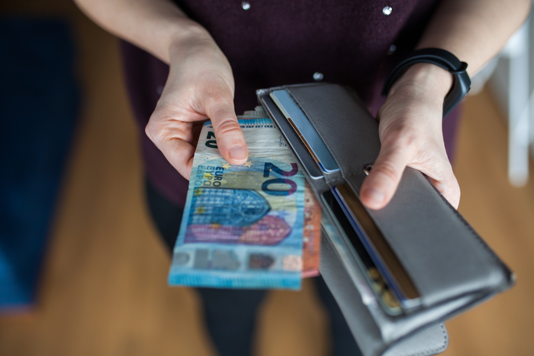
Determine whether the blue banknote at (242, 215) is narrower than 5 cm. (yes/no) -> No.
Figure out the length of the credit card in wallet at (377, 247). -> Best guess, 8.2 cm.
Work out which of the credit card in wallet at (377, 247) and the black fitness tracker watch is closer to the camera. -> The credit card in wallet is in front.
